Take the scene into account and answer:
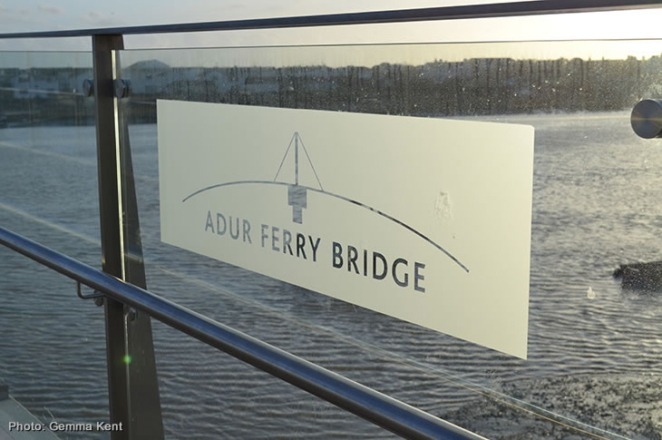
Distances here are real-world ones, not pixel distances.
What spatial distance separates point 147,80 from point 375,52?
622 millimetres

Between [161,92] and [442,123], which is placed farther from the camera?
[161,92]

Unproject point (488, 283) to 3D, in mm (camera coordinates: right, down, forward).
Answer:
(184, 74, 1020)

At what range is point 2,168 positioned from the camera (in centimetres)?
242

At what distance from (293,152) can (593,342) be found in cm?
54

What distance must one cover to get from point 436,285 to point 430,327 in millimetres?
58

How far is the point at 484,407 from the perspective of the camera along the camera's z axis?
104 cm

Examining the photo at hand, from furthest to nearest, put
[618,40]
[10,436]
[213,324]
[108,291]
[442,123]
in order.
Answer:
[10,436], [108,291], [213,324], [442,123], [618,40]

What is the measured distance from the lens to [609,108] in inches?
34.3

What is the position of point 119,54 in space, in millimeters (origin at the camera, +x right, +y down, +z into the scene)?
(-402, -314, 1659)

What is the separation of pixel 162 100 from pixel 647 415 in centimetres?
103

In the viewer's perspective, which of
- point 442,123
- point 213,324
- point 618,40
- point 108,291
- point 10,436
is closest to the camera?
point 618,40

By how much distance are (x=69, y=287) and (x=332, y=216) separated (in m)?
0.98

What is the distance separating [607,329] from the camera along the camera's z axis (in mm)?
899

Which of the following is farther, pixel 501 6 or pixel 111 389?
pixel 111 389

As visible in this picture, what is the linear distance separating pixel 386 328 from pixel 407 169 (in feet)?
0.72

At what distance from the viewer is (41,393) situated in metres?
2.11

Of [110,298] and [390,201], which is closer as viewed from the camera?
[390,201]

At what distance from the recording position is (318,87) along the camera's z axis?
1.24 m

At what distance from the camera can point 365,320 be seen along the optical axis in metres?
1.20

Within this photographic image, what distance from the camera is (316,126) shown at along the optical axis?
4.05ft

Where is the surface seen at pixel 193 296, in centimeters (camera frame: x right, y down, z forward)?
(-24, 14, 155)

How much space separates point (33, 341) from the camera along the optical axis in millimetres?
2160
